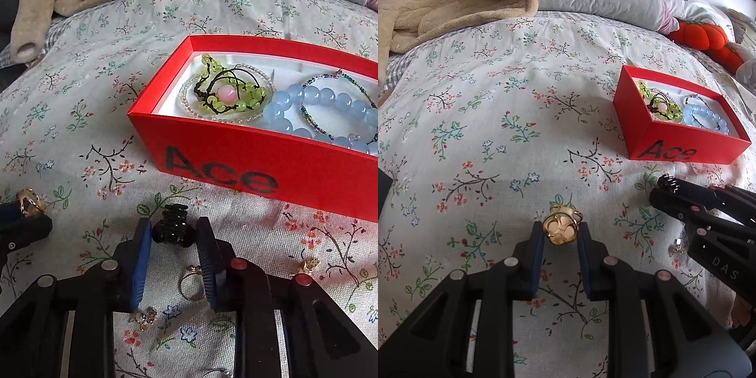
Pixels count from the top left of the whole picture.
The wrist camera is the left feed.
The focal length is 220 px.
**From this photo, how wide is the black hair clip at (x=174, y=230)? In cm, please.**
1.9 cm

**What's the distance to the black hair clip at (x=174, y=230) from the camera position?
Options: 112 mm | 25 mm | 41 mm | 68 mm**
112 mm

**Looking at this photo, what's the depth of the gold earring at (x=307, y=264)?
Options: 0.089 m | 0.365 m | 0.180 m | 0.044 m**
0.089 m

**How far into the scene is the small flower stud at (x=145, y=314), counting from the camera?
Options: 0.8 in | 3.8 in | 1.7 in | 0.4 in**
3.8 in

